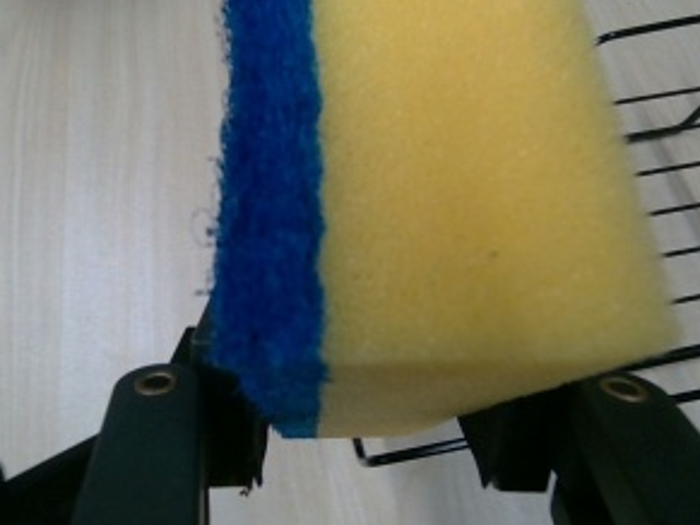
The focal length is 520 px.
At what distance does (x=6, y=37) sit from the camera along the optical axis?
0.935 feet

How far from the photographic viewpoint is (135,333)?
0.731ft

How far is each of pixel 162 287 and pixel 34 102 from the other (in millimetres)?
135

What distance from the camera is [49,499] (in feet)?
0.199

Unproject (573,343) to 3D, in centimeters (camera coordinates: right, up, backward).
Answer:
(1.9, -0.7, -4.7)

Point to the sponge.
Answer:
[446, 186]

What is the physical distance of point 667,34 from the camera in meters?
0.297

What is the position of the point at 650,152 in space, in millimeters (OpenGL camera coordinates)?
(146, 54, -267)

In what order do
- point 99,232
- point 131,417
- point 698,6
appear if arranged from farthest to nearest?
1. point 698,6
2. point 99,232
3. point 131,417

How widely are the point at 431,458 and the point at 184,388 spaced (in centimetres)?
16.2

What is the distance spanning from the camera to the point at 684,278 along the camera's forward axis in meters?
0.243

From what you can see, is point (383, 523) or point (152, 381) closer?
point (152, 381)

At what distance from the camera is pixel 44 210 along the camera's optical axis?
24.3cm

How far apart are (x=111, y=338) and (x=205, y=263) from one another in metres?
0.052

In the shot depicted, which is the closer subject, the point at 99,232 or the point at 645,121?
the point at 99,232

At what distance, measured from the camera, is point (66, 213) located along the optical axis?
243mm

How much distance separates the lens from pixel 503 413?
0.253 ft

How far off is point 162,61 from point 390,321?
0.285 m
